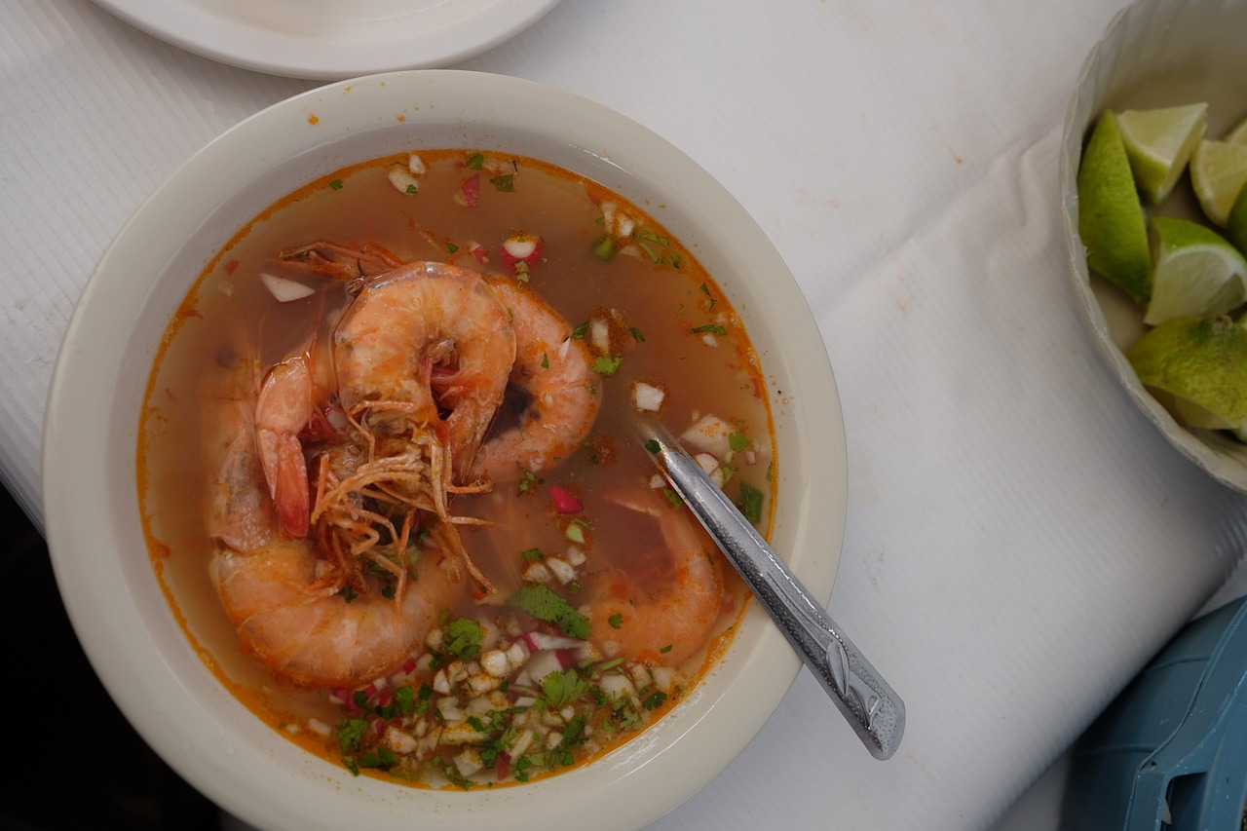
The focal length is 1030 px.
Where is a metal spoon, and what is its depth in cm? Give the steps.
Location: (783, 598)
Edge pixels: (633, 411), (898, 742)
Span in the image = √((898 - 633)² + (742 - 411)²) = 424 px
Real span ≈ 10.0 cm
Distance = focal length × real span / span in the image = 1030 × 10.0 / 424 = 24.3 cm
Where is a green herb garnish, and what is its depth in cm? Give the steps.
Location: (550, 609)
Edge pixels: (516, 591), (587, 630)
Span in the image = √((587 - 516)² + (630 - 591)²) = 81 px
Real span ≈ 2.1 cm
Distance = focal length × real span / span in the image = 1030 × 2.1 / 81 = 26.7 cm
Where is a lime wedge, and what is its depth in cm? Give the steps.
Location: (1113, 213)
Edge pixels: (1100, 116), (1135, 301)
Span in the image = √((1135 - 1100)² + (301 - 116)²) = 188 px
Real span ≈ 5.3 cm
Distance = focal length × real span / span in the image = 1030 × 5.3 / 188 = 29.0 cm
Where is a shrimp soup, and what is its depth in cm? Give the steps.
Location: (448, 470)
Edge pixels: (437, 155), (463, 783)
Span in the image = √((463 - 437)² + (783 - 155)²) = 629 px
Real span ≈ 16.0 cm
Distance = focal length × real span / span in the image = 1030 × 16.0 / 629 = 26.2 cm
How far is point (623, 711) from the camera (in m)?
0.26
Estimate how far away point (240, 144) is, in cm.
22.7
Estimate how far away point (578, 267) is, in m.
0.27
